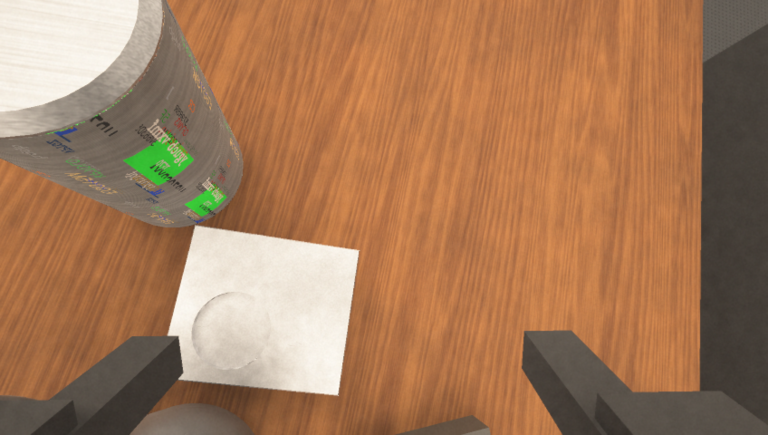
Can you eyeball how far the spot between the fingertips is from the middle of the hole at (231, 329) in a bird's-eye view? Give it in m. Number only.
0.05
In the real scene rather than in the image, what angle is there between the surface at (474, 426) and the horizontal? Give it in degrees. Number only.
89
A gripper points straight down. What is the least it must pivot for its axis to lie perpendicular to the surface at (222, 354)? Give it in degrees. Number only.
0
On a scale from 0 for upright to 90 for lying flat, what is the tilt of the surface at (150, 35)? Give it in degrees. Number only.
45
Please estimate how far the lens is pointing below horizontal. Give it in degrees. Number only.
74
